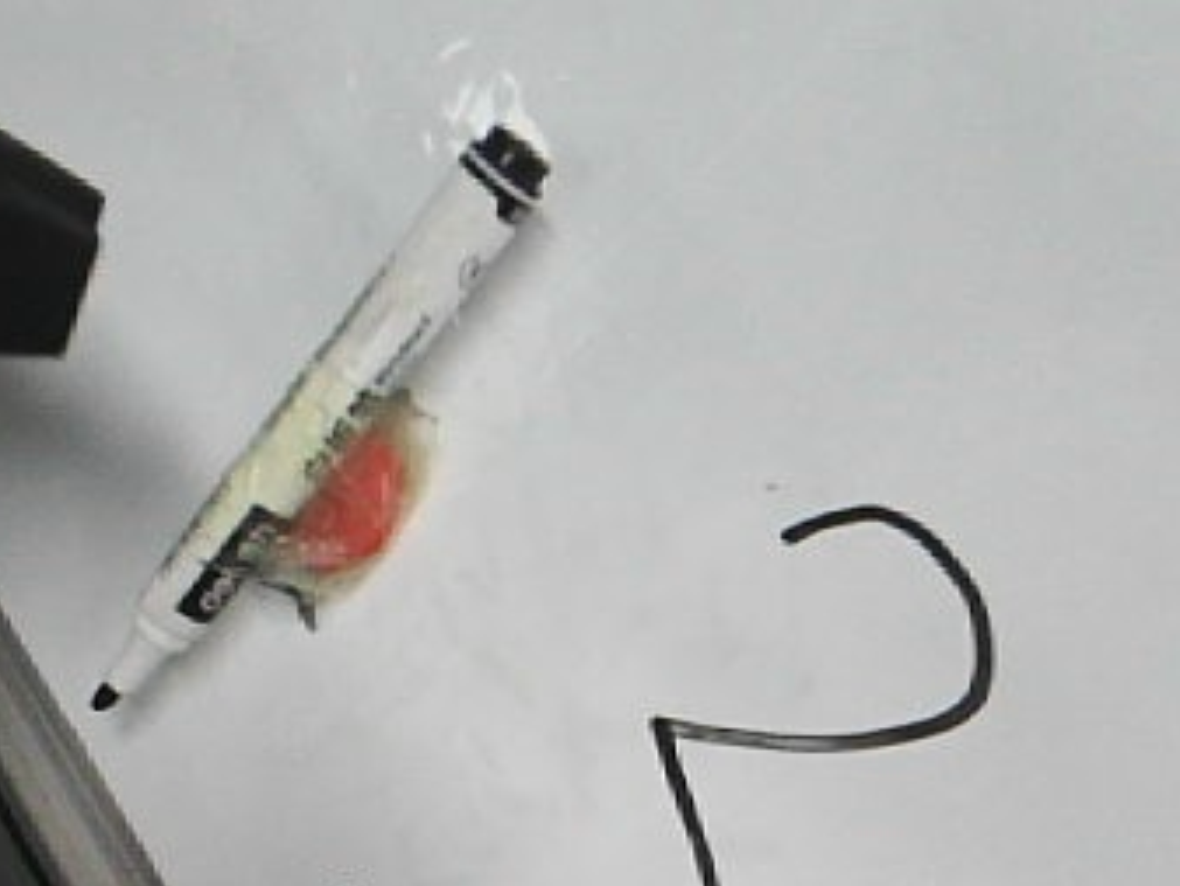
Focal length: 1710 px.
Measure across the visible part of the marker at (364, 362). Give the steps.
True size ≈ 14.4 cm
Edge pixels: (107, 708), (527, 143)
Size in pixels = √((527 - 107)² + (708 - 143)²) = 704 px
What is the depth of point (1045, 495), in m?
0.27
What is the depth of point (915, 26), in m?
0.29
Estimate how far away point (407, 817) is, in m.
0.33
